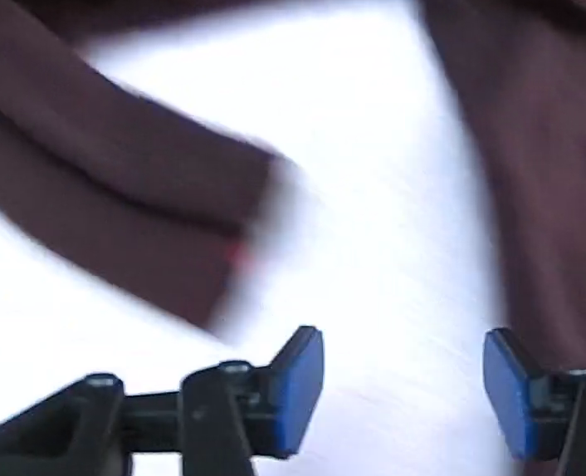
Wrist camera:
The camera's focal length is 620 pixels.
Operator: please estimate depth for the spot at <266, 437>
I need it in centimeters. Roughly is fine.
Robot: around 10 cm
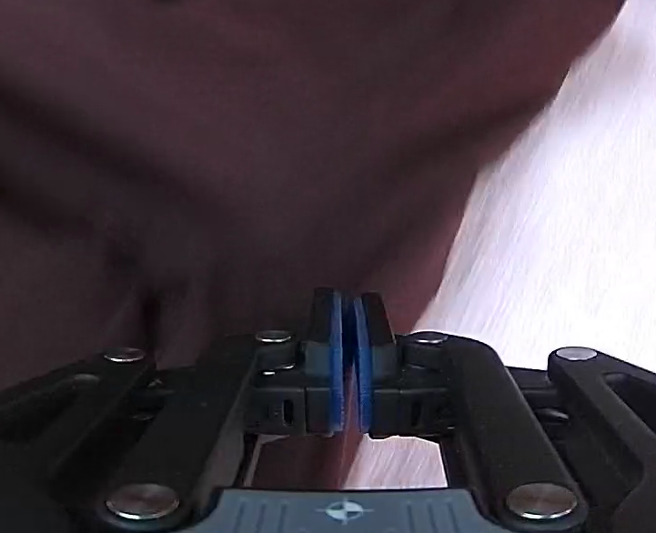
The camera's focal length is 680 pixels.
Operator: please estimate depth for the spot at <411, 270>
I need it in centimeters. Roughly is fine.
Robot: around 18 cm
